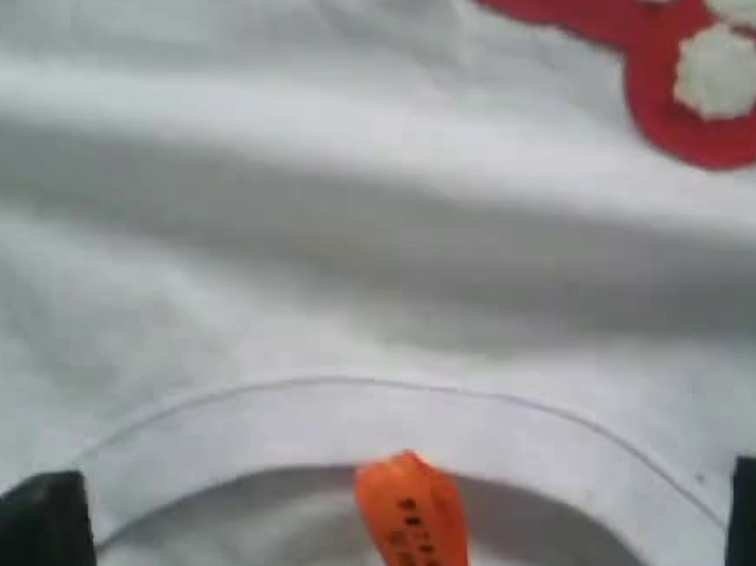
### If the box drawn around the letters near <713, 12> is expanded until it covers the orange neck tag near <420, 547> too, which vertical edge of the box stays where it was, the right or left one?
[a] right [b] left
a

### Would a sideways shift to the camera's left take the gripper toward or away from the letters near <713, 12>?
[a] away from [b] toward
a

